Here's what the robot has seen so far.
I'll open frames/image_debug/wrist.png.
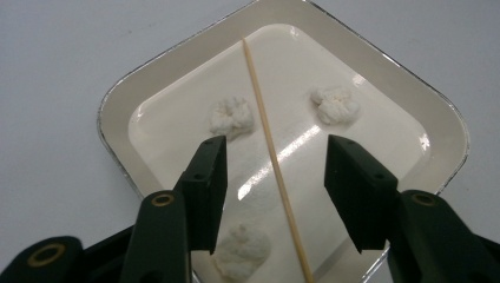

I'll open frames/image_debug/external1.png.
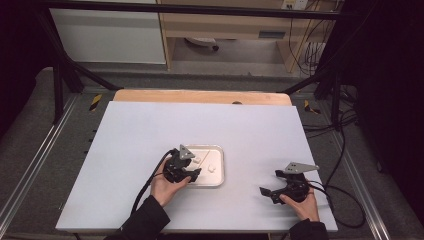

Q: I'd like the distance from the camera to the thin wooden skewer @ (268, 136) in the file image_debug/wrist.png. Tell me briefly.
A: Approximately 14.3 cm.
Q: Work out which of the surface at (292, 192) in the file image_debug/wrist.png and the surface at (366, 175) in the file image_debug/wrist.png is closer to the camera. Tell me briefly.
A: Going with the surface at (366, 175) in the file image_debug/wrist.png.
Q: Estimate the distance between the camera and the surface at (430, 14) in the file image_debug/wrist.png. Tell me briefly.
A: Roughly 18.9 cm.
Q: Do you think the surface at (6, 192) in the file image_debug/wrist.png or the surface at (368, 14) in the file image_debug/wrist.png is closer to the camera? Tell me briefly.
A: Looks like the surface at (6, 192) in the file image_debug/wrist.png.
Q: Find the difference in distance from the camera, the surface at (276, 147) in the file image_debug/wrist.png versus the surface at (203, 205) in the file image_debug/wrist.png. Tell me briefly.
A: About 7.2 cm.
